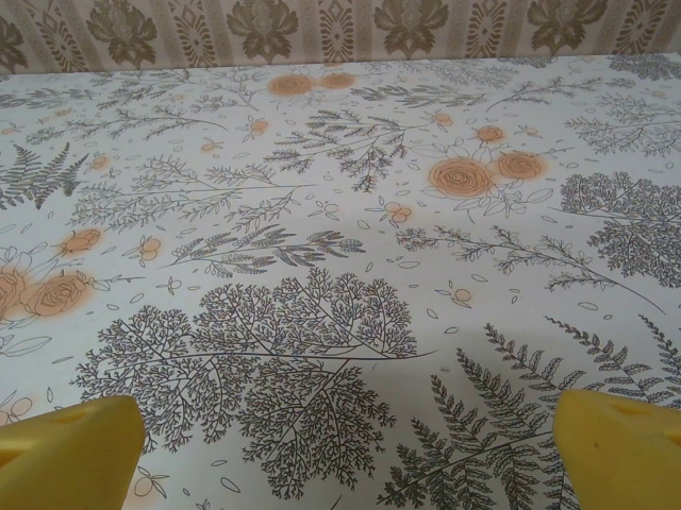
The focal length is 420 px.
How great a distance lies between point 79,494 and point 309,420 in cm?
10.5

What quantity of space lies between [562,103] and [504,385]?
248 mm

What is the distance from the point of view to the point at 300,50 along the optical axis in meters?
0.42

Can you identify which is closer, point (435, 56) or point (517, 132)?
point (517, 132)

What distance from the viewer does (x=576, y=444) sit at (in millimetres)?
87

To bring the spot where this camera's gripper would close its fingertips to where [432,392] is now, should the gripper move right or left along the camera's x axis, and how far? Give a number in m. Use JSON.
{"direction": "right", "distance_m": 0.036}

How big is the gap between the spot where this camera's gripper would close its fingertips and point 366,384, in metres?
0.09

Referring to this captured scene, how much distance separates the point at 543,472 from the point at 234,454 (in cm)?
11.7

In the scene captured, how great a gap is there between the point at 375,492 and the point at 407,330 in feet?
0.23

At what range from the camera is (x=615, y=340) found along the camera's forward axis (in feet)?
0.61

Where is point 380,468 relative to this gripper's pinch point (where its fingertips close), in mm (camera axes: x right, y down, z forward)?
(13, 45, 63)

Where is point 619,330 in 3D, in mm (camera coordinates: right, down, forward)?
(127, 35, 189)

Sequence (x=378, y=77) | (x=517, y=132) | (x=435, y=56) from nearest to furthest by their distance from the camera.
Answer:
(x=517, y=132), (x=378, y=77), (x=435, y=56)

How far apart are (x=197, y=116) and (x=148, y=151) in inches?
2.11

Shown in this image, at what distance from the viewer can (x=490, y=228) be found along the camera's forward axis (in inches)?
9.27

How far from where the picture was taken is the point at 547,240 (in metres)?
0.23

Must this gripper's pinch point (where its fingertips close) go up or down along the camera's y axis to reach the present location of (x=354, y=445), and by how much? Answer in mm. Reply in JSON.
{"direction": "down", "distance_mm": 39}

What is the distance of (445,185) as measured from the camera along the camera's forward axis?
0.26 metres

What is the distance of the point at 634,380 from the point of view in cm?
17.3

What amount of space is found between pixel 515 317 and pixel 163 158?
0.25m

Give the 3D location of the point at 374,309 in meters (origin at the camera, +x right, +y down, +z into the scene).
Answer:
(0.015, 0.027, 0.204)

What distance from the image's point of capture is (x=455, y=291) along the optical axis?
0.21m

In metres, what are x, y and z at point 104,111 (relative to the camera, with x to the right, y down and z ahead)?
(-0.203, -0.122, 0.350)

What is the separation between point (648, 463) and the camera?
6.7cm

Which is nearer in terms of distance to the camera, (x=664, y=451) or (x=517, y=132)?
(x=664, y=451)

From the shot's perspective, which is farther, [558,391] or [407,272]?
[407,272]

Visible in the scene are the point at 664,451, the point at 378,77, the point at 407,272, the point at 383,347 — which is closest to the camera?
the point at 664,451
